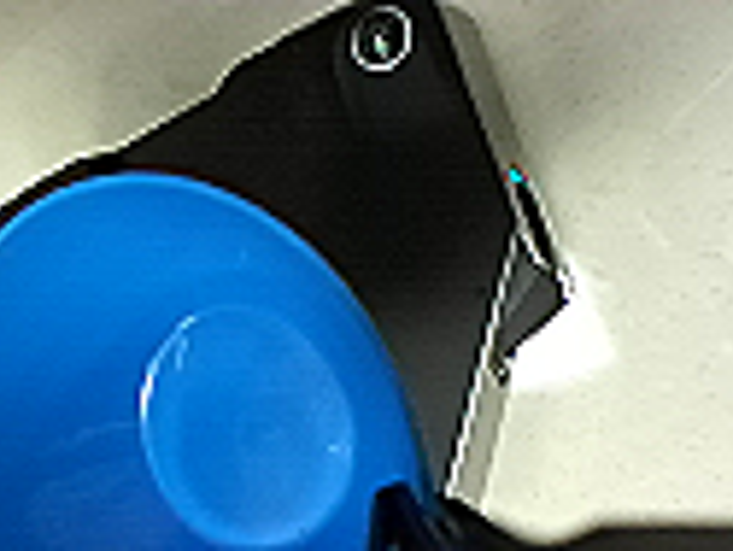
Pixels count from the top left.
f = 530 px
please estimate depth for the spot at pixel (x=589, y=167)
A) 15.3 inches
B) 9.0 inches
C) 26.2 inches
Answer: C
How far away from the viewer does the spot at pixel (x=683, y=296) sit?
A) 14.8 inches
B) 5.0 inches
C) 25.5 inches
D) 8.6 inches
Answer: C
Find the distance between the spot at pixel (x=278, y=466) and the spot at pixel (x=67, y=196).
A) 6.2 inches
B) 4.4 inches
Answer: B
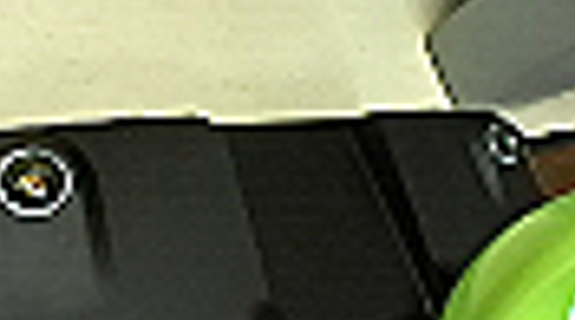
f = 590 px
please estimate depth for the spot at pixel (x=356, y=218)
A) 9.6 inches
B) 15.6 inches
C) 25.2 inches
Answer: C
How far away from the viewer does the spot at pixel (x=9, y=290) sit?
A) 28.5 inches
B) 17.1 inches
C) 47.4 inches
D) 10.3 inches
Answer: B
Find the distance between the spot at pixel (x=9, y=290) and the spot at pixel (x=356, y=218).
A) 8.7 inches
B) 13.5 inches
Answer: B
